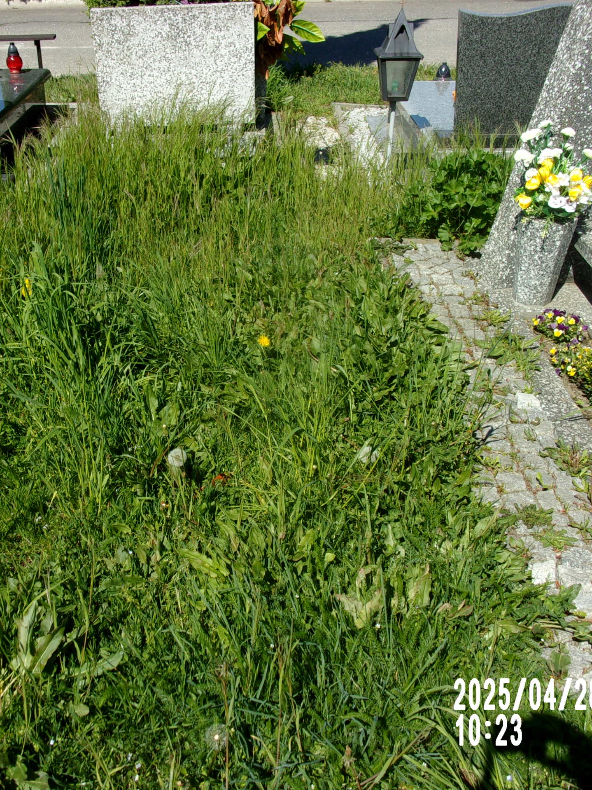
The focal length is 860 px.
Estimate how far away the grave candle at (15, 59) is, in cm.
609.5
